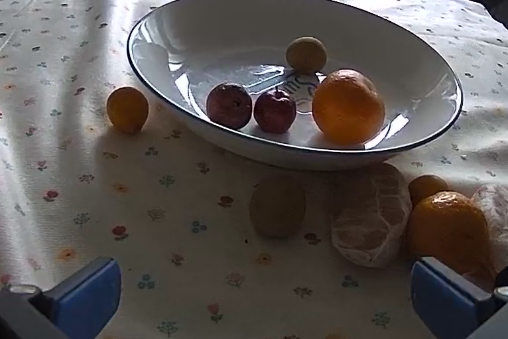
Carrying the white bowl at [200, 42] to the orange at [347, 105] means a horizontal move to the right in the frame.
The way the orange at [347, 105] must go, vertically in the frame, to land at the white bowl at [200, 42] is up.
